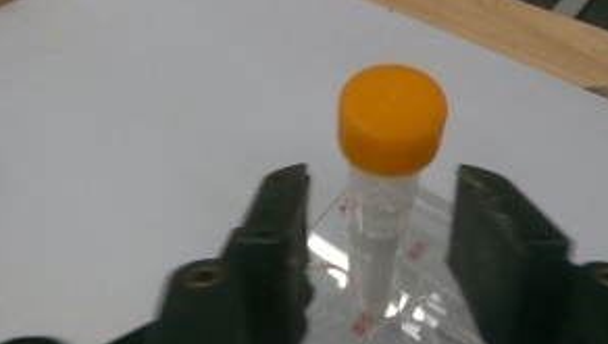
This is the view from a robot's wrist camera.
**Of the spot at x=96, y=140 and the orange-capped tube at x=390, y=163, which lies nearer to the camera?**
Should be the orange-capped tube at x=390, y=163.

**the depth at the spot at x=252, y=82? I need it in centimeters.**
The camera is 27.0 cm from the spot at x=252, y=82.

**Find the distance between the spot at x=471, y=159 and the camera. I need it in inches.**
Its depth is about 8.8 in.

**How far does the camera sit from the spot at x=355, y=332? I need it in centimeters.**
Maybe 17.2 cm.

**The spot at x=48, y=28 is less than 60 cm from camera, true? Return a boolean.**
True

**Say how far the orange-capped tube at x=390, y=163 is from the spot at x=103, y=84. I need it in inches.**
I get 9.5 in.

